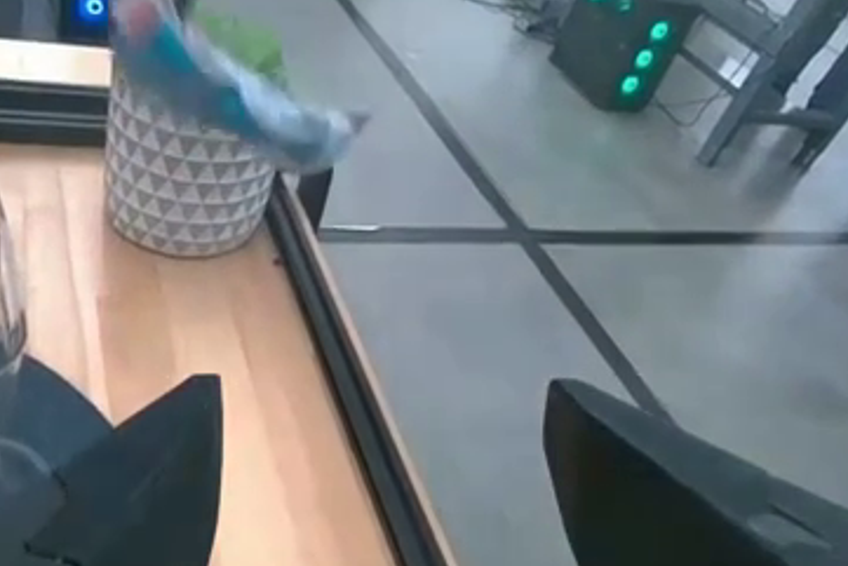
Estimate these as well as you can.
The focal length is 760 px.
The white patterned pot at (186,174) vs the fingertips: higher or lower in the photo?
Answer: higher
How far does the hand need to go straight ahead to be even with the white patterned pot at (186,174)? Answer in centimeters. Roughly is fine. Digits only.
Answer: 44
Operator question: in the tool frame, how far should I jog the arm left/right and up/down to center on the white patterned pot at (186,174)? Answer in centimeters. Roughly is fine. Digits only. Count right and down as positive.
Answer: -10, 5
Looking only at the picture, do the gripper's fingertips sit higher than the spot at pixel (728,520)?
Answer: yes
